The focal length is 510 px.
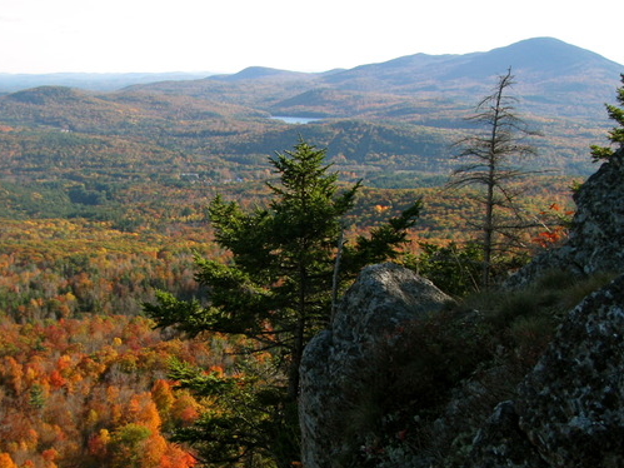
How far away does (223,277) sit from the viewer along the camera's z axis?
10.4 metres

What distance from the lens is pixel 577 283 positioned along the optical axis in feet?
18.0

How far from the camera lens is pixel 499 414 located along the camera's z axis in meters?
3.72

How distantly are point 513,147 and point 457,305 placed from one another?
24.3ft

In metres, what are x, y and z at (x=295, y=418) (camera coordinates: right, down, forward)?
(-0.31, 3.36, 9.21)

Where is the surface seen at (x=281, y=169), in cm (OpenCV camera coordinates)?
(-67, -139, 1115)

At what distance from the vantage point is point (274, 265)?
10215 millimetres

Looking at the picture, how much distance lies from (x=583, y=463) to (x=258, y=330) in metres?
8.02

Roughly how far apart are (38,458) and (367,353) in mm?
51015

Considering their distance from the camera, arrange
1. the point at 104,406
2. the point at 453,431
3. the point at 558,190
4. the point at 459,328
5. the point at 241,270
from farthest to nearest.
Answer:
the point at 558,190, the point at 104,406, the point at 241,270, the point at 459,328, the point at 453,431

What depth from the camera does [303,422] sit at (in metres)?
6.81

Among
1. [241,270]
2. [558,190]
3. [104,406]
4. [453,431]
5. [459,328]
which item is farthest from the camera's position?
[558,190]

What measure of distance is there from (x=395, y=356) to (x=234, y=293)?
506 centimetres

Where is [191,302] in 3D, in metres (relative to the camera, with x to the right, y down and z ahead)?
(-2.56, 1.46, 10.67)

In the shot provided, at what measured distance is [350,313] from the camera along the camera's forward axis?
727cm

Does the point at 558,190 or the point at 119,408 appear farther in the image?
the point at 558,190

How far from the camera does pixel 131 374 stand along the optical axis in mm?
60204

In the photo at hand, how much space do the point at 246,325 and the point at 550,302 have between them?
636 cm

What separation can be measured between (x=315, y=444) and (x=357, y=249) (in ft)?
17.0

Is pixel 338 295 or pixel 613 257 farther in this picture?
pixel 338 295

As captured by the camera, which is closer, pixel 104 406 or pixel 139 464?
pixel 139 464

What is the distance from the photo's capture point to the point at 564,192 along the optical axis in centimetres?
7981

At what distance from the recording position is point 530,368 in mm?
4272
